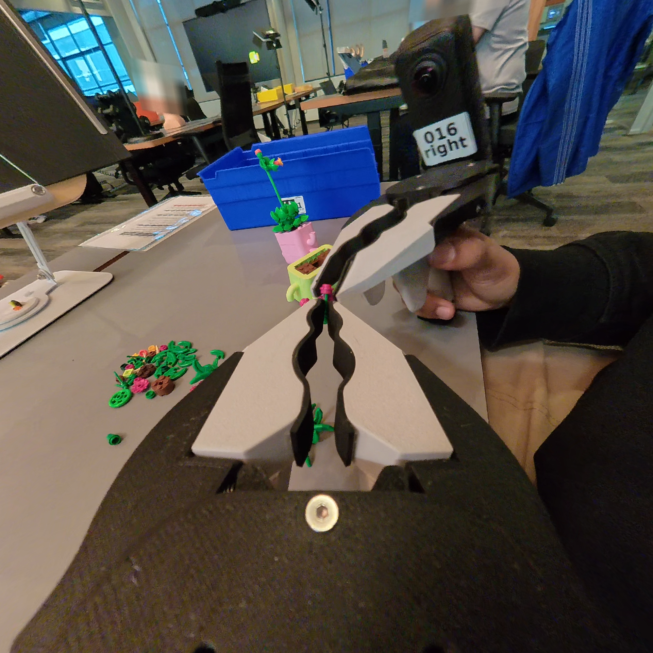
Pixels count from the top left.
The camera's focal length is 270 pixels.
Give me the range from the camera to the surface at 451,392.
8.0 cm or so.
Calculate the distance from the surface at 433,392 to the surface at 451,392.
The distance is about 0.5 cm.
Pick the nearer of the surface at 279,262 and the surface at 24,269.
It's the surface at 279,262.
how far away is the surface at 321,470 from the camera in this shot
Somewhere near 18.2 cm.
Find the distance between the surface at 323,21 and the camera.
I'd say 492.4 cm.
